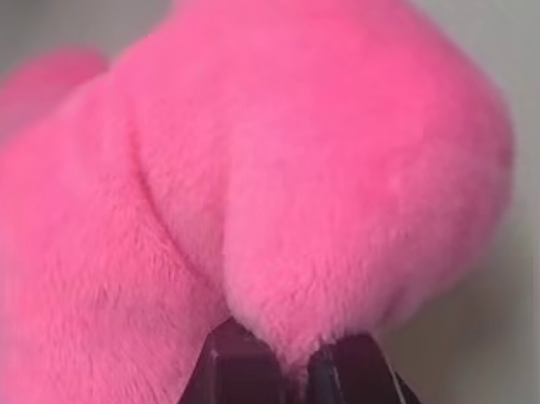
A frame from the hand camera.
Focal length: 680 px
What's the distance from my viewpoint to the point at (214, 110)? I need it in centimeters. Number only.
9.5
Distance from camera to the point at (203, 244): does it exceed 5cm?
yes
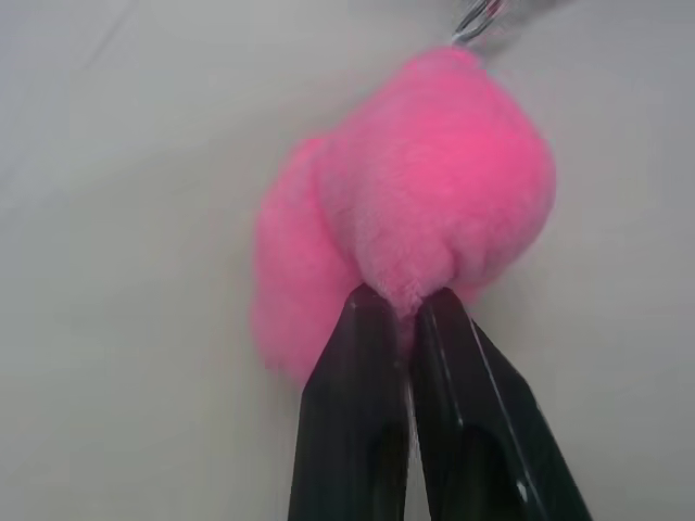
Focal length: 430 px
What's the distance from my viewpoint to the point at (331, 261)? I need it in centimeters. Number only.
10.7
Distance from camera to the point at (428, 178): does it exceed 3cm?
yes
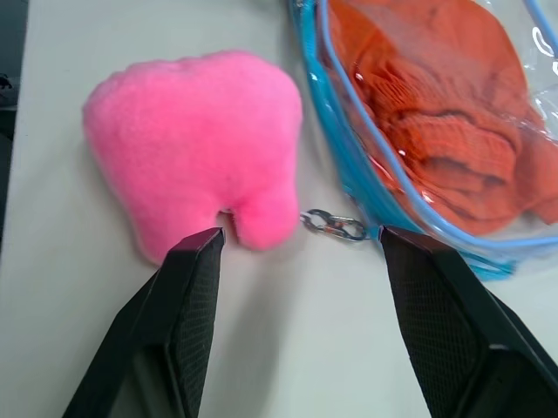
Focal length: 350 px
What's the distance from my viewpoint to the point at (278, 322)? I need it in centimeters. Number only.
15.7
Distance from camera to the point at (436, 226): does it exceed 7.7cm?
yes
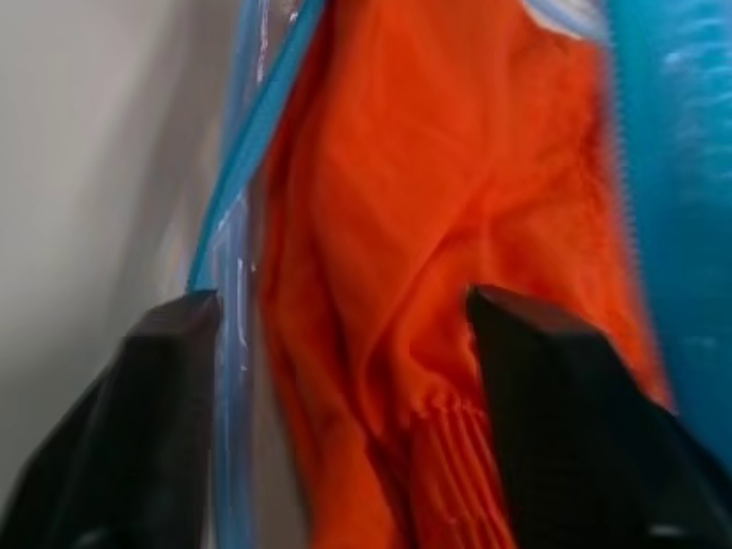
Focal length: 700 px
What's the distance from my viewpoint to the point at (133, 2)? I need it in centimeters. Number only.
15.0
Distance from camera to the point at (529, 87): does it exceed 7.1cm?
yes
